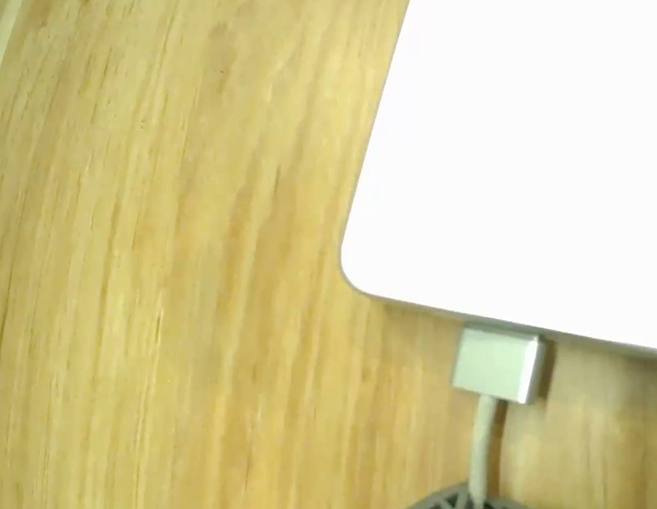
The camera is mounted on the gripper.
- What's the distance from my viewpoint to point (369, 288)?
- ~116 millimeters
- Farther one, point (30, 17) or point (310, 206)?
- point (30, 17)
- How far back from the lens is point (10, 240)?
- ~197 millimeters
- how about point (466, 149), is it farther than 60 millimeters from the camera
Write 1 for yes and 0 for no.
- 1
